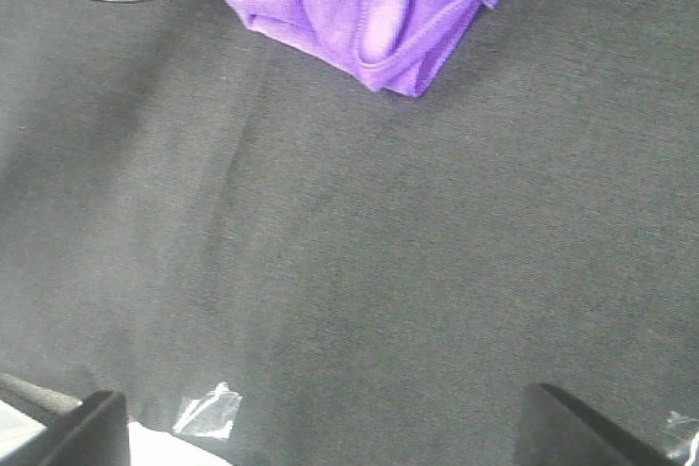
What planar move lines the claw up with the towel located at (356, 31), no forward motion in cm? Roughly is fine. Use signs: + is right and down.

(3, -8)

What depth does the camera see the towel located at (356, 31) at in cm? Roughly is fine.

38

